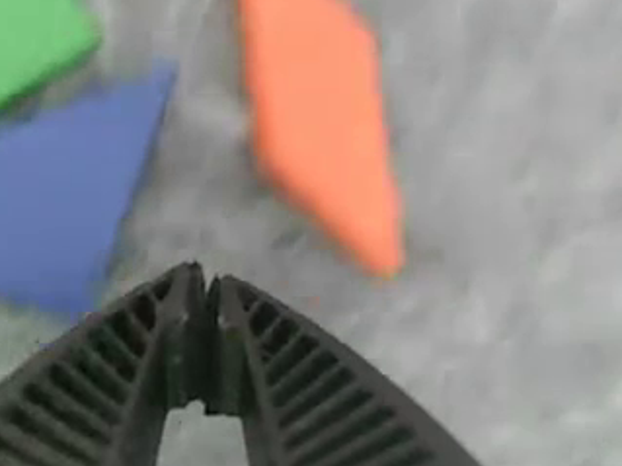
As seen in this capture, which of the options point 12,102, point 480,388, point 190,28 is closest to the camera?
point 12,102

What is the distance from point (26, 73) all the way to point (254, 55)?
44mm

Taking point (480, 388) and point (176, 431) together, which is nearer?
point (176, 431)

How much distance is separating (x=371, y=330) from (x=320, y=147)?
0.039 metres

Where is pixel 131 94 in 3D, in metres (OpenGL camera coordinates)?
(-0.031, 0.024, -0.152)

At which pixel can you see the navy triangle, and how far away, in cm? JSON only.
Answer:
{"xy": [6, 199], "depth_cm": 14.2}

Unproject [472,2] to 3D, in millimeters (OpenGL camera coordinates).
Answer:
(37, 52, -200)

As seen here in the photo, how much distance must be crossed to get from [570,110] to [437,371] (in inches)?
2.81

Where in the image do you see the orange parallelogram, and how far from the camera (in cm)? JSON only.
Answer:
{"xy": [316, 88], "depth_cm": 17.1}

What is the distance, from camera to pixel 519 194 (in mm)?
202

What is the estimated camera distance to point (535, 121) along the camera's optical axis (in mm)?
207

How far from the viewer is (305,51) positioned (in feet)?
0.559

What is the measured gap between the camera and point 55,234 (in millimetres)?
146

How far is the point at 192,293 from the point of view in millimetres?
119

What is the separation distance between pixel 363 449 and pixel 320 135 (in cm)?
8.6

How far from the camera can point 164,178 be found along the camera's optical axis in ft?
0.532

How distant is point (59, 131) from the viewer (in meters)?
0.146

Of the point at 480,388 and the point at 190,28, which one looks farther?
the point at 480,388

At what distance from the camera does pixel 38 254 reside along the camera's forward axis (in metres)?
0.144
